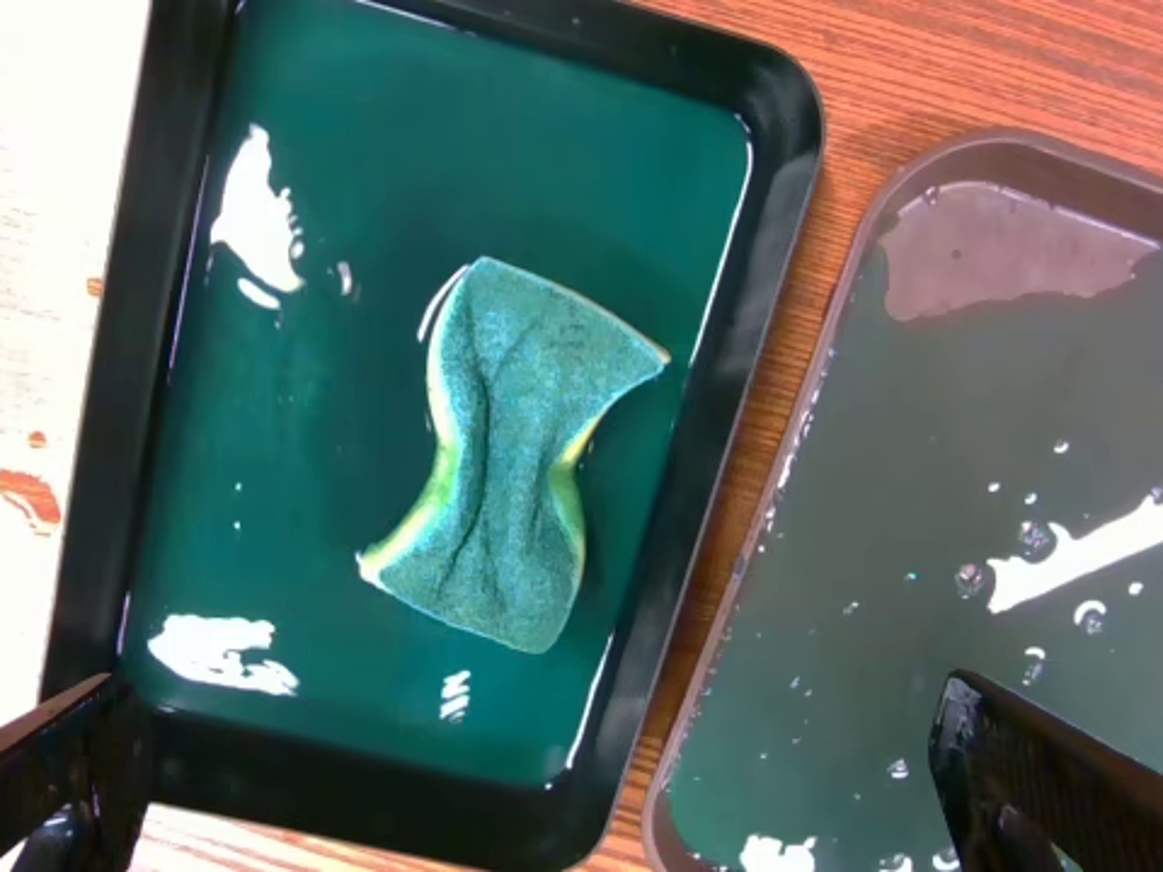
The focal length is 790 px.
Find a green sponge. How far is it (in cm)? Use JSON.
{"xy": [536, 359], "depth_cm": 23.5}
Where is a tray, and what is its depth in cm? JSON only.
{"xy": [565, 136], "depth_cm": 25.3}
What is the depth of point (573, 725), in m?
0.292
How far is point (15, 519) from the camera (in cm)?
26.8
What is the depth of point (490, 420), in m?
0.239
